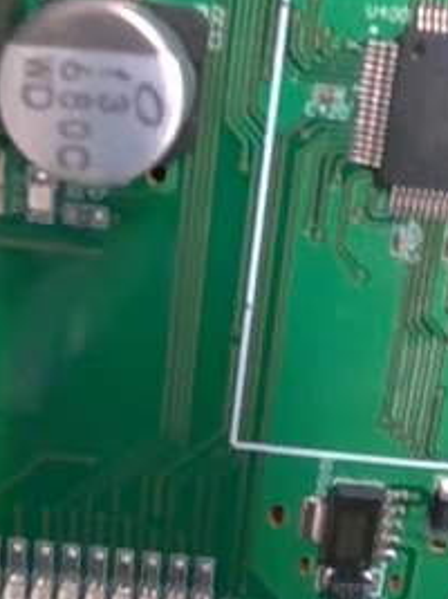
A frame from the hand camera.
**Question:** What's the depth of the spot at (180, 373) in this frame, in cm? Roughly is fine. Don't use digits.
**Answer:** six centimetres

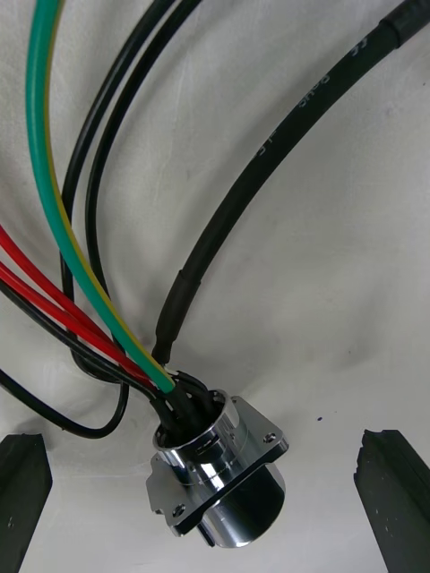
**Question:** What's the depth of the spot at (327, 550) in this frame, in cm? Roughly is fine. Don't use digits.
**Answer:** seventeen centimetres

